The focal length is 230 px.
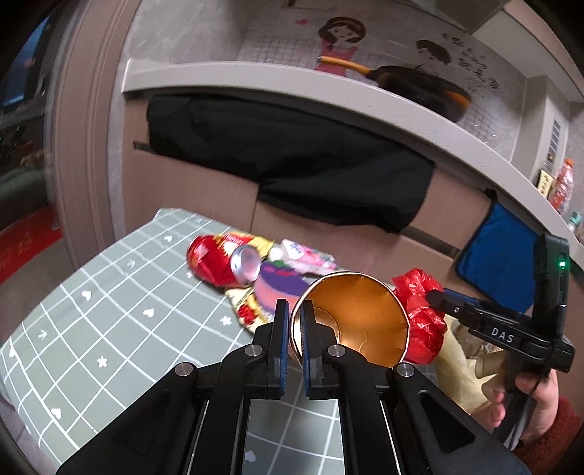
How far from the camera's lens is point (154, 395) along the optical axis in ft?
0.157

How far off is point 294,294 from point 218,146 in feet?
1.096

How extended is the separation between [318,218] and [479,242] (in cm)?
34.1

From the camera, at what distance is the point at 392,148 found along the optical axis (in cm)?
33.0

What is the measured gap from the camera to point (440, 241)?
38.2cm

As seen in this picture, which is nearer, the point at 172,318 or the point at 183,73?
the point at 172,318

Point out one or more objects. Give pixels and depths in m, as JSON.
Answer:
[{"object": "frying pan", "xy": [420, 90], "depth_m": 0.398}]

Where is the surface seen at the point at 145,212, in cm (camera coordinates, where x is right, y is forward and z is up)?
(-44.7, 57.6, 10.5)

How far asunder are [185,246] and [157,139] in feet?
0.993

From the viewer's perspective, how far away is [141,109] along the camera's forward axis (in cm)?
42.0

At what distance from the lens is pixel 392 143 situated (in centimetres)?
32.9

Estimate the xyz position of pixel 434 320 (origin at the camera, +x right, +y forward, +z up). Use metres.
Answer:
(0.139, 0.180, -0.072)

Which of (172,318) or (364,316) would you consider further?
(172,318)

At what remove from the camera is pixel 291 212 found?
0.433 m

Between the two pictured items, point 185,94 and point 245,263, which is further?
point 185,94

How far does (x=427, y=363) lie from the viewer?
18.1 centimetres

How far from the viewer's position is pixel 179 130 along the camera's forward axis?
16.06 inches

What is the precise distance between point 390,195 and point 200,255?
30.9 cm
